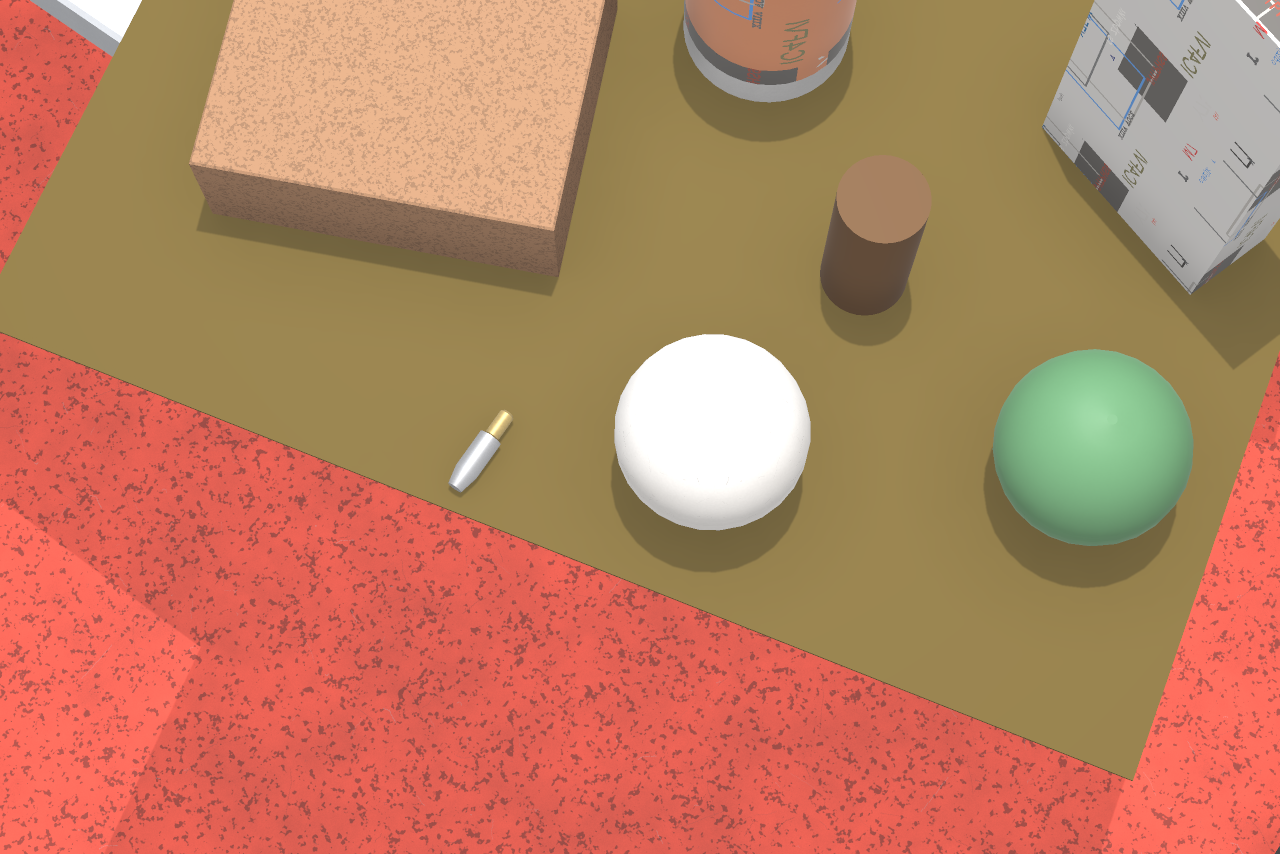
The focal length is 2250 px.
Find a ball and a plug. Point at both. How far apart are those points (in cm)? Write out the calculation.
Ball: at (712, 432), depth: about 73.1 cm
Plug: at (479, 452), depth: about 78.8 cm
Offset in the image plane: about 8.0 cm
Depth offset = 78.8 - 73.1 = 5.7 cm
Straight-line distance = sqrt(offset in the image plane^2 + depth offset^2) = sqrt(8.0^2 + 5.7^2) = 9.8 cm
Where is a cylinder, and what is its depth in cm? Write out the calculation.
Position in the image: (874, 234)
Opposite edges: (830, 222), (917, 247)
Span in pixels = sqrt((917 - 830)^2 + (247 - 222)^2) = 91 px
Physical span: about 3.0 cm
Depth = focal length * physical span / span in pixels = 2250 * 3.0 / 91 = 74.2 cm
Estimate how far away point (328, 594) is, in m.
1.59
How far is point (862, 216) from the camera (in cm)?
74.6
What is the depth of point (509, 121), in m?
0.78
